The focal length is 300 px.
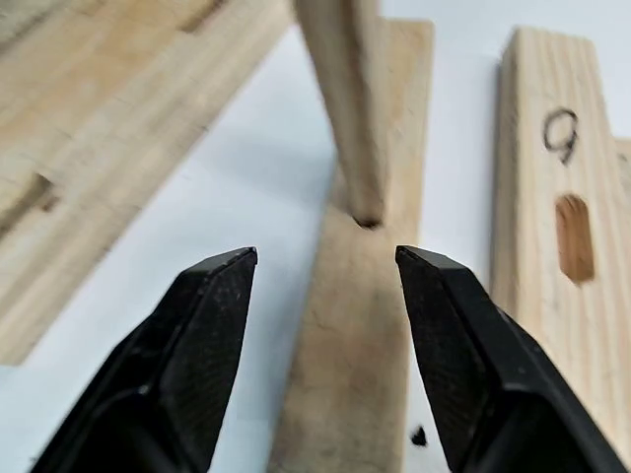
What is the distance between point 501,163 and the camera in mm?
141

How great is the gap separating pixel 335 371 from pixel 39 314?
0.451 ft

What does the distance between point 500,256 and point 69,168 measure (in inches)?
7.66

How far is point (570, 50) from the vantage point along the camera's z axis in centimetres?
15.3

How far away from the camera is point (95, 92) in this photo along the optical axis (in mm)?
155

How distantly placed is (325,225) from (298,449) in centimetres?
7.8

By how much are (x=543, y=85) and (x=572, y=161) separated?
4.5 centimetres

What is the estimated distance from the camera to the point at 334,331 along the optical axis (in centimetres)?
10.5

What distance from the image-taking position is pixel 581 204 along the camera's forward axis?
4.65 inches

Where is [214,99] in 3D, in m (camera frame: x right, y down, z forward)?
(-0.065, -0.088, 0.181)

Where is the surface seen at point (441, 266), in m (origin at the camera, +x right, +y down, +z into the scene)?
(0.029, 0.005, 0.072)

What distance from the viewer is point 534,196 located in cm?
12.0

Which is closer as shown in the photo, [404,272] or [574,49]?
[404,272]

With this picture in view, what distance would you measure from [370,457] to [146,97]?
0.19m

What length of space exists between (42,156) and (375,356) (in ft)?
0.56

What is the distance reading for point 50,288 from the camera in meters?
0.14

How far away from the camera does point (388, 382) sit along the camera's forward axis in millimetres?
97

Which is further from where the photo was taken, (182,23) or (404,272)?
(182,23)

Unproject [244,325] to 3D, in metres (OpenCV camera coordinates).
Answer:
(-0.023, 0.024, 0.088)

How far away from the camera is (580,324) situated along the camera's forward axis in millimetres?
100

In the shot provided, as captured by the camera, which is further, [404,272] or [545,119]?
[545,119]
